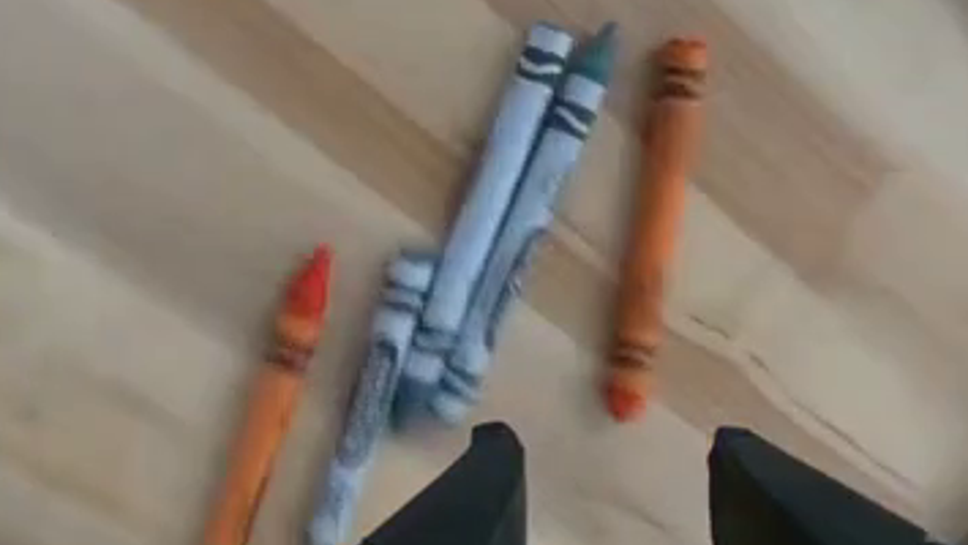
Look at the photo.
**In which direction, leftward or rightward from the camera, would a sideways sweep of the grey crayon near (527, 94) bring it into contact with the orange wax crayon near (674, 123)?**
rightward

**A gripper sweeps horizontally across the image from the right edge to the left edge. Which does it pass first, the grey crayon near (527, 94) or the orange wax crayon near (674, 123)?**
the orange wax crayon

